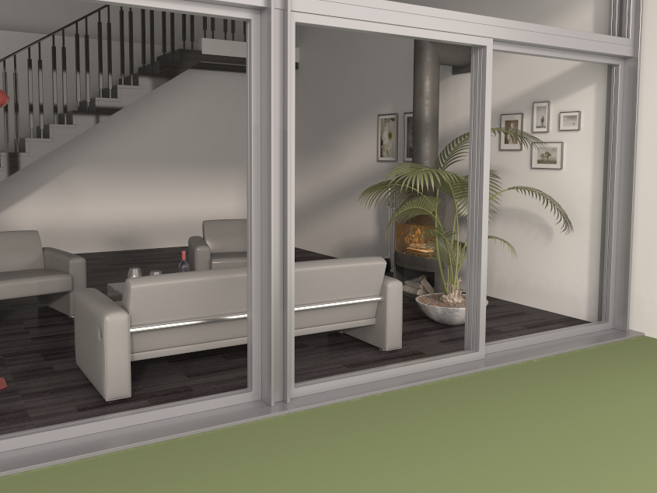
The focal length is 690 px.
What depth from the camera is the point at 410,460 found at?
10.8 ft

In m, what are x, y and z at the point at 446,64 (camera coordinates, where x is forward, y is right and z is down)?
(6.88, 1.20, -1.85)

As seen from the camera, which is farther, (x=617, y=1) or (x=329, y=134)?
(x=329, y=134)

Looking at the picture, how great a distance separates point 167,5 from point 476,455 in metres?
2.71

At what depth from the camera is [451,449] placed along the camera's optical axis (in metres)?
3.41

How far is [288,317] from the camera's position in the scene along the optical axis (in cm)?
391

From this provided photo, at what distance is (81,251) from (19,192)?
1.15 metres

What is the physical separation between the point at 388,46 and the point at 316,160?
7.36 ft

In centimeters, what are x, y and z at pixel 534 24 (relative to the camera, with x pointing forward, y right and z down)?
(470, 144, -155)

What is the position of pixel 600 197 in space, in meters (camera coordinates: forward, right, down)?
(5.77, 2.31, -0.41)

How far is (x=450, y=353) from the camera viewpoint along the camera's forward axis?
16.2 ft

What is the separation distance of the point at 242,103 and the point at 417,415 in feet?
26.0

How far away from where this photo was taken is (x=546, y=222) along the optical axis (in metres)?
6.29

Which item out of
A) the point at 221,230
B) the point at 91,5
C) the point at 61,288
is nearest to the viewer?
the point at 61,288

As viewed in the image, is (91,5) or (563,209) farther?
(91,5)

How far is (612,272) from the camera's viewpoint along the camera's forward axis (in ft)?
18.3

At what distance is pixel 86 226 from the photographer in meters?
9.88

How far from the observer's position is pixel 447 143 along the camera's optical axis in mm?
7407

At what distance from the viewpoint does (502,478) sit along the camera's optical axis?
3106 mm

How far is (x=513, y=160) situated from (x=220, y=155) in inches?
215

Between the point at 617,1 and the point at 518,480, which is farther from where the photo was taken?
the point at 617,1

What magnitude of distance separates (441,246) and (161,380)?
259cm

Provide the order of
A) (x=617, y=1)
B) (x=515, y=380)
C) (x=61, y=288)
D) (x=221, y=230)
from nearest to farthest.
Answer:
(x=515, y=380), (x=617, y=1), (x=61, y=288), (x=221, y=230)
